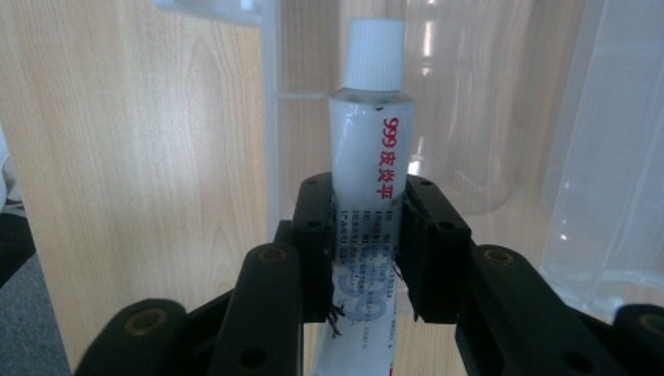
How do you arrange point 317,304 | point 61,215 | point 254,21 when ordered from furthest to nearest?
1. point 61,215
2. point 254,21
3. point 317,304

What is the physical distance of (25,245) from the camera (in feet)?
1.30

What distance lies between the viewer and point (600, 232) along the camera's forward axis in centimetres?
28.7

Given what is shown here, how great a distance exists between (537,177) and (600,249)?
98mm

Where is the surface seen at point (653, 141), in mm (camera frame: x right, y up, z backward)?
(253, 36, -265)

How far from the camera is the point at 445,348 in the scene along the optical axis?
308mm

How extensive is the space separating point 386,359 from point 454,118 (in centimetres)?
19.0

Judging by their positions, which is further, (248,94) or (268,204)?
(268,204)

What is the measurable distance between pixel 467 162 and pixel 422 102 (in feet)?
0.19

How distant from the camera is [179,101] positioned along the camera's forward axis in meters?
0.22

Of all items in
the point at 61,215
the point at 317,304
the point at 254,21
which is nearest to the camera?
the point at 317,304

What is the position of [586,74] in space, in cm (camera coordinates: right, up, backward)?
(18.3, 8.1, -24.3)

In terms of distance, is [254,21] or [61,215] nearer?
[254,21]

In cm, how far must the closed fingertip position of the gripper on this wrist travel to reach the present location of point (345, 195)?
2.4

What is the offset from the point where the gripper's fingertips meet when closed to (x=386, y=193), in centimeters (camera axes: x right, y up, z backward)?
(0.5, 0.5, 2.4)

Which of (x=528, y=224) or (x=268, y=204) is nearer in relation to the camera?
(x=268, y=204)

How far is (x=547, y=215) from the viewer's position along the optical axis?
0.905 feet

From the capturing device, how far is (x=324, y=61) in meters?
0.22

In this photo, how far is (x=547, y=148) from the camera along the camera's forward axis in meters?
0.26

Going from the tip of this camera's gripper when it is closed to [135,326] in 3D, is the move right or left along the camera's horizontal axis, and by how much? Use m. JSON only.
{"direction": "left", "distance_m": 0.041}

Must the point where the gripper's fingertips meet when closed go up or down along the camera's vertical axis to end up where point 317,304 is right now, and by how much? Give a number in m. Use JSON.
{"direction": "down", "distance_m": 0.022}

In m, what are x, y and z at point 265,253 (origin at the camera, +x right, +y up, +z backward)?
(-0.014, -0.014, -0.074)

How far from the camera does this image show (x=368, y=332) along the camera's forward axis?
9.4cm

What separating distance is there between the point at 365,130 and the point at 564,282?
0.31 metres

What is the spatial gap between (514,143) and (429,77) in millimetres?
84

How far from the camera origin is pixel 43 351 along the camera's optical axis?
3.283 feet

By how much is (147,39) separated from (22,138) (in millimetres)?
104
